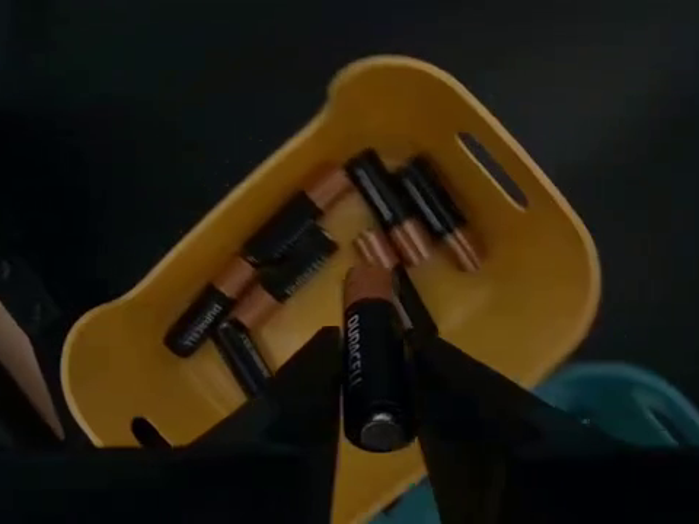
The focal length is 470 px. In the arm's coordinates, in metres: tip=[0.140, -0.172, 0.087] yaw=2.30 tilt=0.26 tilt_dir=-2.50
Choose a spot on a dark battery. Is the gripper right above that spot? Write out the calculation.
Dark battery: at (374, 370)
Going straight down, the gripper lands at: (368, 348)
Gap right in the picture ≈ -0.001 m
Gap up in the picture ≈ 0.001 m
Picture right, in the arm's axes = (cos(yaw), sin(yaw)) = (cos(2.30), sin(2.30)) = (-0.666, 0.746)
Picture up, in the arm's axes = (-sin(yaw), cos(yaw)) = (-0.746, -0.666)
Move = gap right · picture right + gap up · picture up = -0.001 · (-0.666, 0.746) + 0.001 · (-0.746, -0.666) = (0.000, -0.001) m
New position = tip + move = (0.140, -0.172) + (0.000, -0.001) = (0.140, -0.173) m
Length of the move = √(0.000² + (-0.001)²) = 0.001 m
Lined up (within 0.02 m)? 0.001 < 0.02, so yes
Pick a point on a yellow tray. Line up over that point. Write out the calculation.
Yellow tray: at (519, 304)
Going straight down, the gripper lands at: (368, 348)
Gap right in the picture ≈ 0.062 m
Gap up in the picture ≈ -0.001 m
Picture right, in the arm's axes = (cos(yaw), sin(yaw)) = (cos(2.30), sin(2.30)) = (-0.666, 0.746)
Picture up, in the arm's axes = (-sin(yaw), cos(yaw)) = (-0.746, -0.666)
Move = gap right · picture right + gap up · picture up = 0.062 · (-0.666, 0.746) + (-0.001) · (-0.746, -0.666) = (-0.041, 0.047) m
New position = tip + move = (0.140, -0.172) + (-0.041, 0.047) = (0.099, -0.125) m
Length of the move = √((-0.041)² + 0.047²) = 0.062 m
Lined up before moving (within 0.02 m)? 0.062 ≥ 0.02, so no
